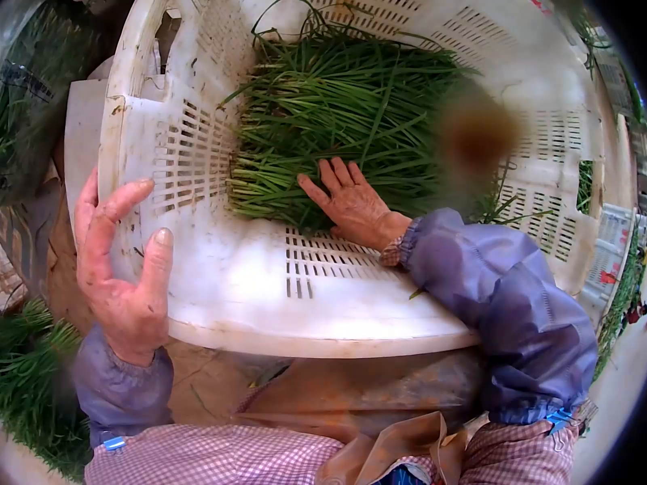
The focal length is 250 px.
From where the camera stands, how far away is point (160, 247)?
13.4 cm

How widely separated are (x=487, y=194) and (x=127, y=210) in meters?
0.638

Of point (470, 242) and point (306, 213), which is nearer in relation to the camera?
point (470, 242)

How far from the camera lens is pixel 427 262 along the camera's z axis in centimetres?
23.8

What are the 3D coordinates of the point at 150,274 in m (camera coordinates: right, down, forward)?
(-0.106, 0.020, 0.126)

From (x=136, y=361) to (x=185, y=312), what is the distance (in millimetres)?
63

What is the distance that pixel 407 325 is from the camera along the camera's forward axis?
7.89 inches

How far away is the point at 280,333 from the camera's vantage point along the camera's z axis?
0.170 meters

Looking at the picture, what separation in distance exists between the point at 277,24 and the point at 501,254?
0.522 metres

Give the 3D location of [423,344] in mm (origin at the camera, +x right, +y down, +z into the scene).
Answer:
(90, 88, 192)

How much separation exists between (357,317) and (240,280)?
11.5cm

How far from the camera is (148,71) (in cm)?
12.4

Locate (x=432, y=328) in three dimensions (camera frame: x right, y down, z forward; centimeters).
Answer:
(10.1, 7.7, 20.1)

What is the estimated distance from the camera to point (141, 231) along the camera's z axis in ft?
0.502

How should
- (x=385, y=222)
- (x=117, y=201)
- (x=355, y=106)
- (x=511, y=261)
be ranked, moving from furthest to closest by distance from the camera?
1. (x=355, y=106)
2. (x=385, y=222)
3. (x=511, y=261)
4. (x=117, y=201)

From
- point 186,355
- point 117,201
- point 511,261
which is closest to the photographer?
point 117,201

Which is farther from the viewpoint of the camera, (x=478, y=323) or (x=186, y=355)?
(x=186, y=355)

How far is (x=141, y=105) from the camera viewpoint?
0.122 meters

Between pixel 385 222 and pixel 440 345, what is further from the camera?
pixel 385 222

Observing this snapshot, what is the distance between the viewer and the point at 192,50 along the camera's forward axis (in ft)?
0.575

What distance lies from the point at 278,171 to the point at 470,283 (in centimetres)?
32.4

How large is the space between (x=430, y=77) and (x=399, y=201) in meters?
0.274

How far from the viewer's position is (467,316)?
8.11 inches
